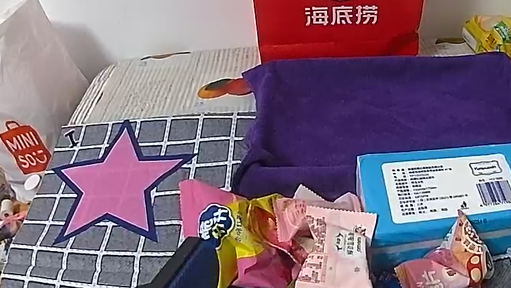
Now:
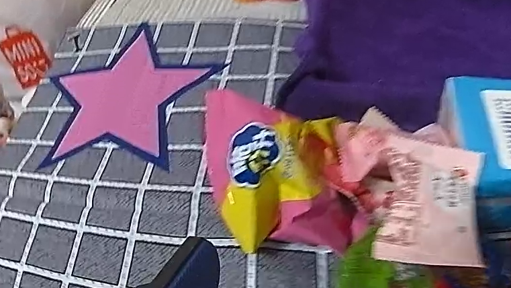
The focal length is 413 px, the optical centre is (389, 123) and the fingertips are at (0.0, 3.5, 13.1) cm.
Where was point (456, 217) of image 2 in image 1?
[353, 261]
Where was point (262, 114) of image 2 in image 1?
[219, 197]
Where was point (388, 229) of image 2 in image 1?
[304, 272]
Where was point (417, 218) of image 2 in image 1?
[323, 263]
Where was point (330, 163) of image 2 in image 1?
[271, 228]
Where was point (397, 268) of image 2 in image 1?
out of view
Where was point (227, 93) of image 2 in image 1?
[195, 180]
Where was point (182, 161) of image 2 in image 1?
[167, 233]
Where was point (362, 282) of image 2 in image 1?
out of view
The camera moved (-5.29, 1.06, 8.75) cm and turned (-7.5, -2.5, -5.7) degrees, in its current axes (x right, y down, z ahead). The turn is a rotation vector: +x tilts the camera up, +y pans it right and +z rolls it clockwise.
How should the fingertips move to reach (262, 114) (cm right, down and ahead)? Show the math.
In image 1: (219, 197)
Lens distortion: too large to triangulate
Depth by eye ≈ 23.3 cm
Right of the camera ≈ -7.4 cm
Down from the camera ≈ -0.5 cm
From the fingertips = (right, down, depth) − fingertips = (-7.4, -0.5, 23.3) − (0.0, 3.5, 13.1) = (-7.4, -4.0, 10.2) cm
Between the fingers? no
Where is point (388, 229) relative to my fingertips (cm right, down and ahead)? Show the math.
In image 1: (304, 272)
Lens distortion: too large to triangulate
Depth by eye ≈ 18.8 cm
Right of the camera ≈ -0.1 cm
Down from the camera ≈ 5.0 cm
From the fingertips = (right, down, depth) − fingertips = (-0.1, 5.0, 18.8) − (0.0, 3.5, 13.1) = (-0.1, 1.5, 5.7) cm
Between the fingers? no
